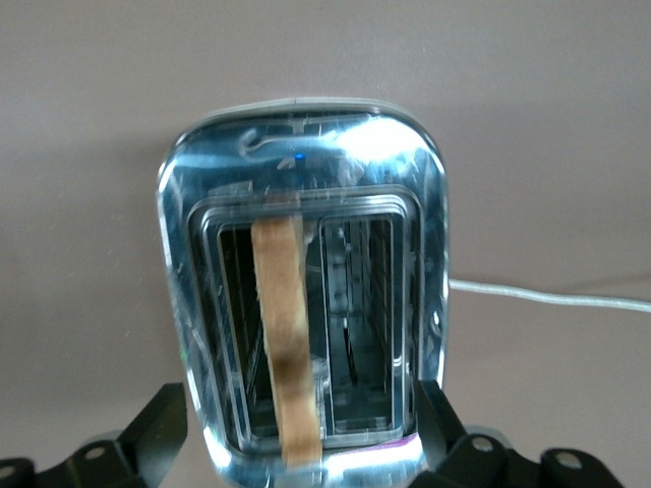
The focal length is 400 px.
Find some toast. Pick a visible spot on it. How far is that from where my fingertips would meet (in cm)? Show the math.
Where the fingertips would meet: pixel (302, 388), depth ≈ 16.4 cm
Toast: pixel (283, 325), depth ≈ 19.8 cm
Ahead = object depth - fingertip depth = 19.8 - 16.4 = 3.4 cm
Right of the fingertips ≈ -1.2 cm
Down from the fingertips ≈ -1.9 cm
Total distance = √(ahead² + right² + down²) = √(3.4² + (-1.2)² + (-1.9)²) = 4.1 cm
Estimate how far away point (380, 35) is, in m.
0.34
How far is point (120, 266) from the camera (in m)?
0.40
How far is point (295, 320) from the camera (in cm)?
19.8
